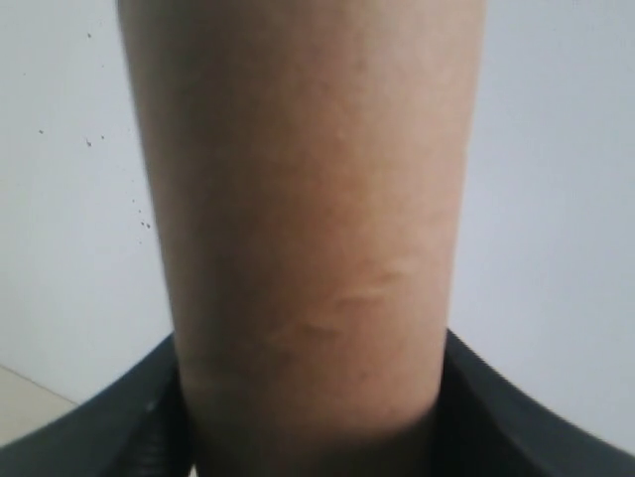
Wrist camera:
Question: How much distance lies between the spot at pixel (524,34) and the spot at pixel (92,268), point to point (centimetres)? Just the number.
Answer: 61.4

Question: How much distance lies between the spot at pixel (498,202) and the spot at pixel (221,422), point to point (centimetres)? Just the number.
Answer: 41.1

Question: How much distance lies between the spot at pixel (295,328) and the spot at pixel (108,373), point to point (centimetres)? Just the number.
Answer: 75.6

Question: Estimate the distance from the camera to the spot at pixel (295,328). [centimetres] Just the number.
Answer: 6.7

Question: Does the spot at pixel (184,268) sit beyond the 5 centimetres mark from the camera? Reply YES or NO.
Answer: YES.

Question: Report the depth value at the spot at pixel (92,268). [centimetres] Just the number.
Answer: 70.2

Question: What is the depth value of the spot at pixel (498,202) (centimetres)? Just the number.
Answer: 44.4

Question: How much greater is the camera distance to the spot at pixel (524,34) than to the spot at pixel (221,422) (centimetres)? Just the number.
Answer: 33.1

